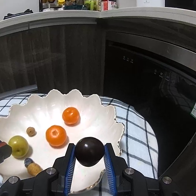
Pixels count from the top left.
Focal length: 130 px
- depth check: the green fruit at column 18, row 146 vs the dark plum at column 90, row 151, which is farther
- Looks like the green fruit.
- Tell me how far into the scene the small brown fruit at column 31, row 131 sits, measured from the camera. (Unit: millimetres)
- Looks like 269 mm.
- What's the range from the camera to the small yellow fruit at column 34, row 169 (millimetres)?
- The depth is 182 mm.
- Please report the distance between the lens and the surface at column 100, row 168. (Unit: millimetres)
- It's roughly 191 mm from the lens.
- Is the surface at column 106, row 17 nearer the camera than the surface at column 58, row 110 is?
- no
